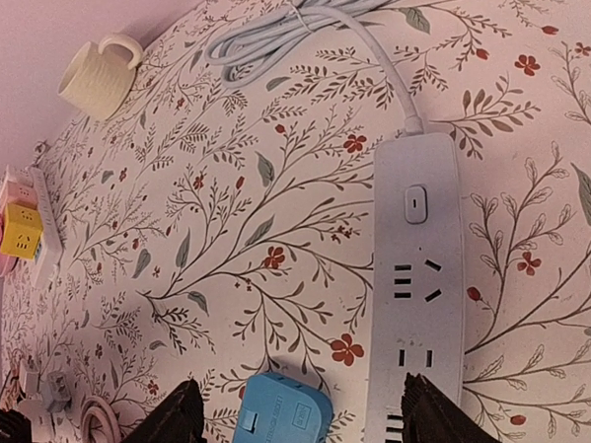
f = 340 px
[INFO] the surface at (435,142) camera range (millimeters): 156
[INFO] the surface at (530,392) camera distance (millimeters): 122
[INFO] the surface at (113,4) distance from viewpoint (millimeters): 377
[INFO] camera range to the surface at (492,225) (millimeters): 155
